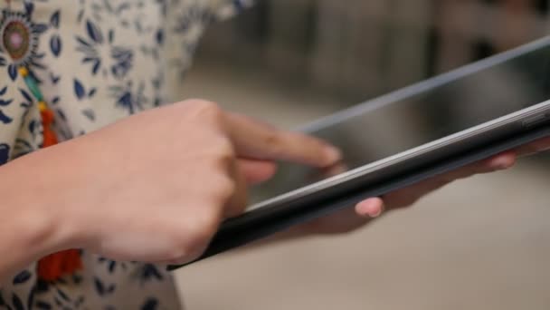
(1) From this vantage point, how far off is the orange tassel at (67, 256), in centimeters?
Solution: 61.7
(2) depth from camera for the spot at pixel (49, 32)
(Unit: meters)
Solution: 0.623
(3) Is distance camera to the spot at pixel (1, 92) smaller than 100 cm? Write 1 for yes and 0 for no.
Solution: 1
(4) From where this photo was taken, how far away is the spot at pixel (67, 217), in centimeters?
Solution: 49.8
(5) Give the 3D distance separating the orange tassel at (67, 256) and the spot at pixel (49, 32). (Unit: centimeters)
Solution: 13.1
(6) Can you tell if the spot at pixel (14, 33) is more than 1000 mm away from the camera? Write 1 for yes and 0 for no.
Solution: 0
